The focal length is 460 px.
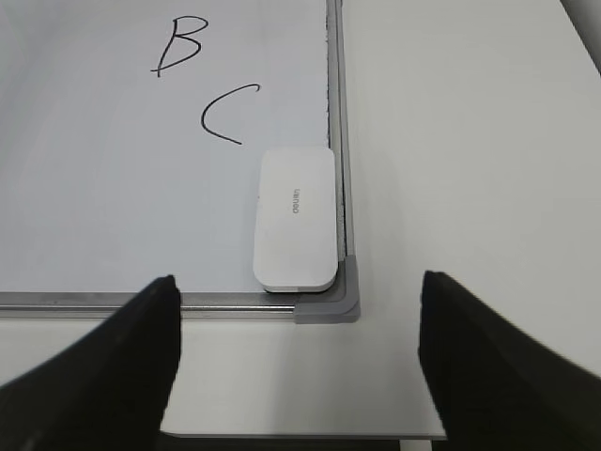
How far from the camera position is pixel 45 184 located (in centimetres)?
41.4

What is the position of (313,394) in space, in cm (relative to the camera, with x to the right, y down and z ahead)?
(0.7, 12.3, 30.8)

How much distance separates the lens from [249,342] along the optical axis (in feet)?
1.079

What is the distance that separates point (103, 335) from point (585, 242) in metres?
0.372

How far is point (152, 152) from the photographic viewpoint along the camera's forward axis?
43.0 centimetres

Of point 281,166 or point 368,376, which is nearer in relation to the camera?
point 368,376

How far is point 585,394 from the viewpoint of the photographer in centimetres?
6.7

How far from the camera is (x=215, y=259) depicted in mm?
361

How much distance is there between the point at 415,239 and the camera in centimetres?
37.0

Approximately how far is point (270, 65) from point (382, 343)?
1.035 ft

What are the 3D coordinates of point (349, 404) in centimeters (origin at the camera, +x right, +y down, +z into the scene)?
(3.1, 12.8, 30.3)

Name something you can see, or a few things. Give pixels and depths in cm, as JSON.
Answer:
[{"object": "eraser", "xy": [298, 219], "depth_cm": 34.9}]

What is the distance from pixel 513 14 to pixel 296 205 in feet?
1.228

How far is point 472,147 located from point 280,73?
0.209 m

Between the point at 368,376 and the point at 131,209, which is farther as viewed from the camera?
the point at 131,209

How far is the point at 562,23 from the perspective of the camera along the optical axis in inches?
20.41

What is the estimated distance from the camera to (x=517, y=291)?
0.339 m

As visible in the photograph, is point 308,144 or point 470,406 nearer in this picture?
point 470,406
